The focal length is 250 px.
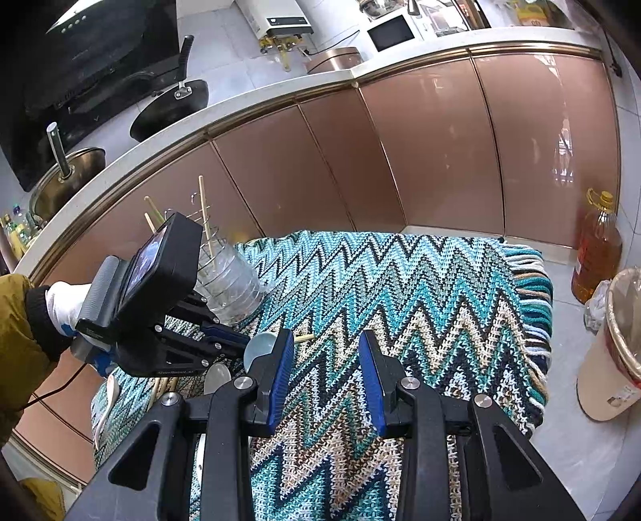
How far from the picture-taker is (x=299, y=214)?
2.258ft

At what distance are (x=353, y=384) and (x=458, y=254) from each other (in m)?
0.17

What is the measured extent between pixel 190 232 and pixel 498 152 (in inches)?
32.55

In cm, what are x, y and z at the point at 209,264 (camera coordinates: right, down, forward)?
(-13.3, -1.0, 26.1)

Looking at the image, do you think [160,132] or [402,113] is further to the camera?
[402,113]

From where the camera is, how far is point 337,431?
147 mm

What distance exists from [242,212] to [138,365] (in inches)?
19.56

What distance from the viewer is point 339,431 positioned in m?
0.15

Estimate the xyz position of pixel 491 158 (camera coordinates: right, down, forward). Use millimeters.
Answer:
(525, -365, 592)

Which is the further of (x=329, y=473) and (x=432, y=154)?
(x=432, y=154)

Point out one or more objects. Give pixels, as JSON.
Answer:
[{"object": "oil bottle", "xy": [597, 249]}, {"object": "clear holder", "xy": [232, 281]}, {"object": "bin", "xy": [613, 353]}]

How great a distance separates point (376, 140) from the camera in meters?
0.84

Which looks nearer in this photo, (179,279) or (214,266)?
(179,279)

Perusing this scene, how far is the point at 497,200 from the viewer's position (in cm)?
67.2

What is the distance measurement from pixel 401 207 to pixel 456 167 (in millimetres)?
336

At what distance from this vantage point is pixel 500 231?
0.74m

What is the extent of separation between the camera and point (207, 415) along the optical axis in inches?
2.55

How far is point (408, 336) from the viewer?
192 millimetres
